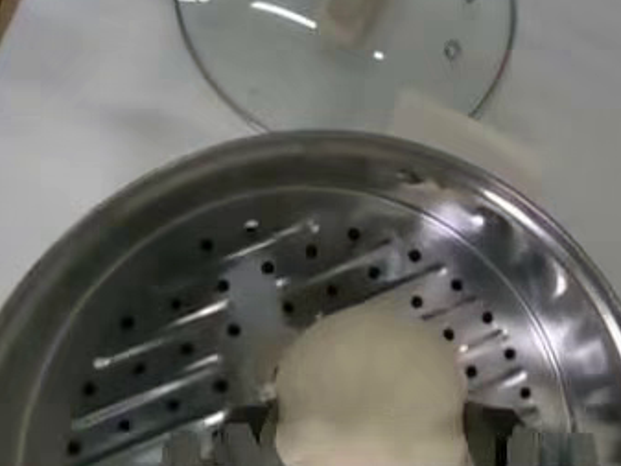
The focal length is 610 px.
Question: The surface at (194, 223) vs the surface at (253, 159): is the first one nearer the camera? True or false?
Answer: false

Question: Estimate the true distance between the surface at (316, 34) and the tray at (152, 393).
Answer: 0.33 m

Question: The surface at (185, 407) and the surface at (28, 76): which of them is farther from the lens?
Answer: the surface at (28, 76)

